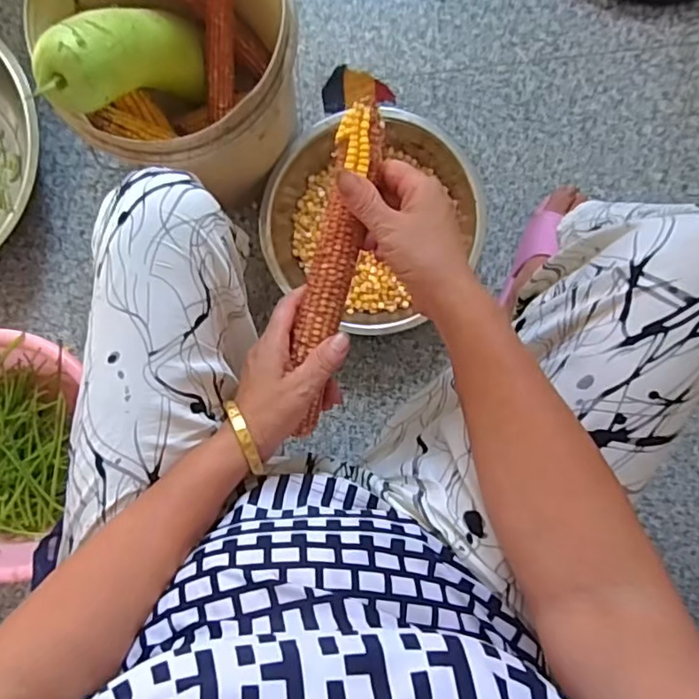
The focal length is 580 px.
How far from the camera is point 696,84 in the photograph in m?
0.85

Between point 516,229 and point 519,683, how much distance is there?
27.16 inches

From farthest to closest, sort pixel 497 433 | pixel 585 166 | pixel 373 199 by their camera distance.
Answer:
1. pixel 585 166
2. pixel 373 199
3. pixel 497 433

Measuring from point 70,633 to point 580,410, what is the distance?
0.34m

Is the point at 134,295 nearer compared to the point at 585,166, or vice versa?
the point at 134,295

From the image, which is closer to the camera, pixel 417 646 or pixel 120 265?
pixel 417 646

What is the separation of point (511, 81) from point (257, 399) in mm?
660

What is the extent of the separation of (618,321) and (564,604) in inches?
7.08

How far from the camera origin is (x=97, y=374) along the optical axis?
1.290 ft

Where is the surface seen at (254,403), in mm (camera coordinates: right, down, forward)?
(-68, 39, 406)

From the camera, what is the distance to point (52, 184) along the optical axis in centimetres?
85.7

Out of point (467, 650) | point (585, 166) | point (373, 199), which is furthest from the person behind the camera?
point (585, 166)

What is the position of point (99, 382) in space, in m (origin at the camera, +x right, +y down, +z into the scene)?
(-0.173, 0.024, 0.392)

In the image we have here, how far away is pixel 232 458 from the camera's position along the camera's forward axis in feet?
1.28

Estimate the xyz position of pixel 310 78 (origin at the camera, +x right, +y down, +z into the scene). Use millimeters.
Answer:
(-59, -373, 856)

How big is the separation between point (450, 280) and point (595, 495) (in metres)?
0.16

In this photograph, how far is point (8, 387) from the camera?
0.77 metres

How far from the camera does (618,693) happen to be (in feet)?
0.87

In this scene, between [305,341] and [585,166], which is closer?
[305,341]

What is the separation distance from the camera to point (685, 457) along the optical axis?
32.29 inches

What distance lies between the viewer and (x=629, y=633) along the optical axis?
28.6 centimetres

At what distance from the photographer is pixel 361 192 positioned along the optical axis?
1.344 feet

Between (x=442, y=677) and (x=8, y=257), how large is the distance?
0.86 meters
